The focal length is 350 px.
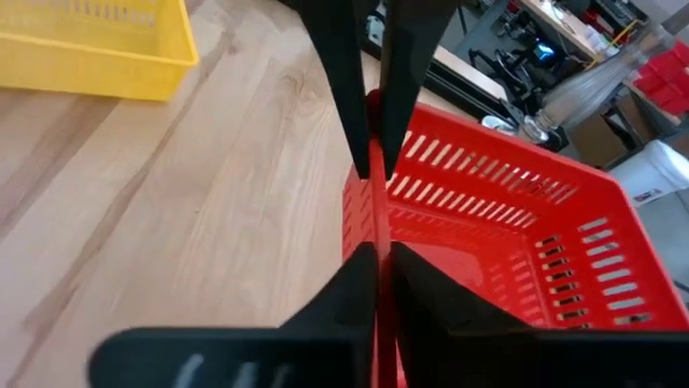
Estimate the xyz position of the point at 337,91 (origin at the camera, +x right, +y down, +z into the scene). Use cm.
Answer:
(-0.2, -3.4, 11.2)

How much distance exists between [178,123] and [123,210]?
0.096 m

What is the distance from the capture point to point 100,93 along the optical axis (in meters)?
0.276

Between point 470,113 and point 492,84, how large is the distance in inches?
7.28

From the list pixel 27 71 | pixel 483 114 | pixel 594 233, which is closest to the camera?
pixel 594 233

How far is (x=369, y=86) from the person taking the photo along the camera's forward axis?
49.0 centimetres

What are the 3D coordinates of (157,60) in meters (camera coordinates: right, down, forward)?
(-0.139, -0.102, 0.258)

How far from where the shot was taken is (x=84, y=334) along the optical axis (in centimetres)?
20.0

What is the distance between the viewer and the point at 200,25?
1.266 feet

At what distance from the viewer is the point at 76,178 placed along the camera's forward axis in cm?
24.2

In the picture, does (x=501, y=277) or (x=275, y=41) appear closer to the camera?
(x=501, y=277)

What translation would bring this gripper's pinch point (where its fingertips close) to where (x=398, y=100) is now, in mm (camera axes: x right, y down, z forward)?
(7, -50, 5)

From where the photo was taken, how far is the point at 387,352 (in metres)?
0.087

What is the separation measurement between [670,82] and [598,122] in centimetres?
104.2

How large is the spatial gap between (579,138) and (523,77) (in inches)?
31.36

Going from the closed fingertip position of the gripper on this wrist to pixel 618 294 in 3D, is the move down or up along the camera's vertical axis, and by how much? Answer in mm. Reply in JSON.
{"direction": "down", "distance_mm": 31}

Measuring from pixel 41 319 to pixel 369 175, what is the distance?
0.206 m

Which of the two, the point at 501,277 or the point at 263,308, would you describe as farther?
the point at 263,308

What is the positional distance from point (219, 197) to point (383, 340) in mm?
232

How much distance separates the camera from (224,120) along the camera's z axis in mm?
333

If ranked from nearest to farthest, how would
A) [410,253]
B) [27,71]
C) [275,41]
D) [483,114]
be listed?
[410,253] < [27,71] < [275,41] < [483,114]

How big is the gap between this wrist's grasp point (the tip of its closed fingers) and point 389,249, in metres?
0.009

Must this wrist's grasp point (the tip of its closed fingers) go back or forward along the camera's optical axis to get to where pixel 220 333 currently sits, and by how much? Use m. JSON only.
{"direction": "back", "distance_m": 0.074}

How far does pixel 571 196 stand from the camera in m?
0.200

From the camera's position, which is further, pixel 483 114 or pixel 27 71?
pixel 483 114

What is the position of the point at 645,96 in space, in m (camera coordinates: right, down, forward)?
(1.954, -0.661, 2.254)

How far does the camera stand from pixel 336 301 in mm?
67
